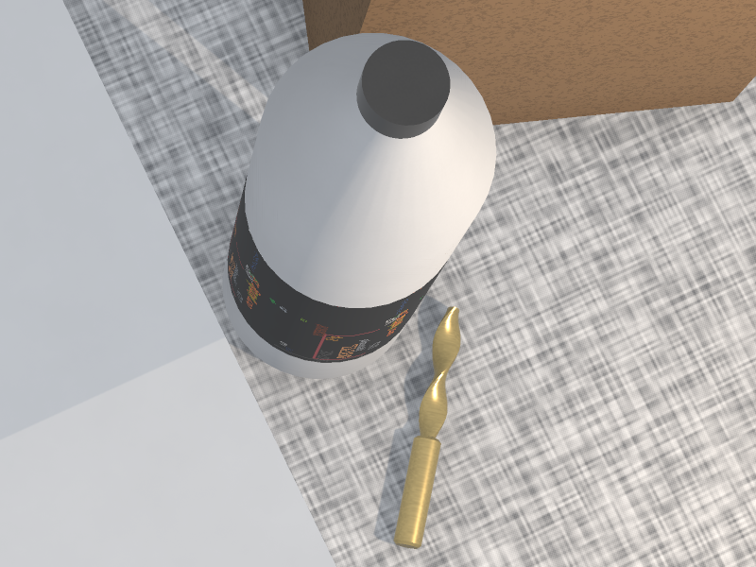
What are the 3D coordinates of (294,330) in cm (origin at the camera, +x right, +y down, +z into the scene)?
(-3.5, 2.0, 99.8)

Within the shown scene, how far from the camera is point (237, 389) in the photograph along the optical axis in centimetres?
184.9

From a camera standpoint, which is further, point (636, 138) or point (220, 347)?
point (220, 347)

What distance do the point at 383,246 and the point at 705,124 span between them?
1.076 ft

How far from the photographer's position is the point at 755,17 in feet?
3.315

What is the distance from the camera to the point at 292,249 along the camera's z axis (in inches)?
34.87

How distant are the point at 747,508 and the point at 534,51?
0.242 meters

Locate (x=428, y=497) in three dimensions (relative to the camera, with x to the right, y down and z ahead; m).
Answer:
(0.023, 0.096, 1.070)

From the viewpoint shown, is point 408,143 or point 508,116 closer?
point 408,143

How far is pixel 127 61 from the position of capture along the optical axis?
1.109 meters

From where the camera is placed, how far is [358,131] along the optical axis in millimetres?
817

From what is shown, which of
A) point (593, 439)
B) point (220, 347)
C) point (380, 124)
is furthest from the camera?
point (220, 347)

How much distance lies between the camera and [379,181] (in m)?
0.829

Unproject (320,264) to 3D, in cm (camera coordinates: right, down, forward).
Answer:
(-2.1, -0.7, 88.1)

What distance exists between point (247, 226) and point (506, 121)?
21.7 centimetres

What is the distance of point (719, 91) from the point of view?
111.9 cm

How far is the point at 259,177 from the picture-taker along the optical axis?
874 millimetres

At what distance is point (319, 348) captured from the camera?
1.017m

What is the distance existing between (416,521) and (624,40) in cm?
23.3

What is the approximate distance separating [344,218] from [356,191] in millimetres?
15

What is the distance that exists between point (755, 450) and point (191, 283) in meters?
0.828

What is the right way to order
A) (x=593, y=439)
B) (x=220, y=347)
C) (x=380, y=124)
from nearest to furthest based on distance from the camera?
(x=380, y=124) < (x=593, y=439) < (x=220, y=347)

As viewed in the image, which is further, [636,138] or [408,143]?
[636,138]
